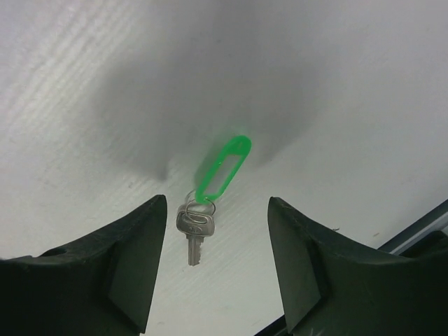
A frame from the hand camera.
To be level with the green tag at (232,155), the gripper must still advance 0.03 m.
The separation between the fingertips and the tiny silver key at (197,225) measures 0.04 m.
